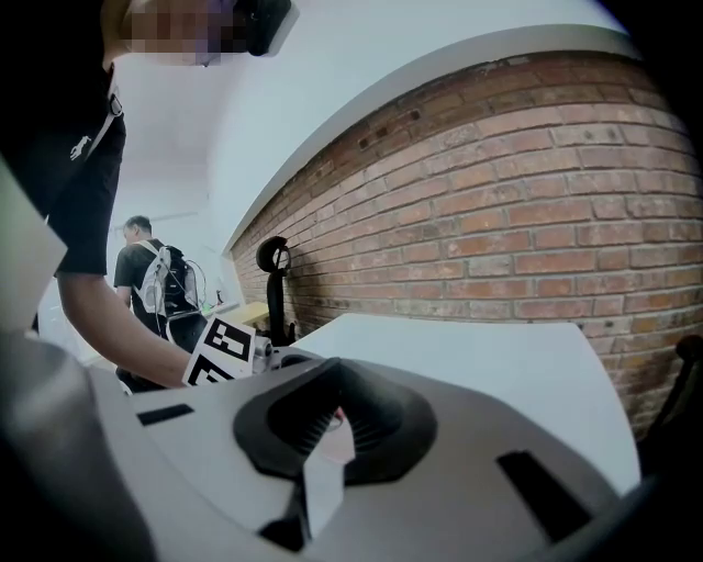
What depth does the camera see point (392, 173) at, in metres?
approx. 0.443 m
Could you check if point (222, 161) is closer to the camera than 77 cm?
no
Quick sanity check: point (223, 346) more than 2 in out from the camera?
yes
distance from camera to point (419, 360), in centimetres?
approx. 33.2 cm
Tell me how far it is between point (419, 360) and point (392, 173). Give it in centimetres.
approx. 51.2 cm
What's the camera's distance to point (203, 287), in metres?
approx. 1.606 m
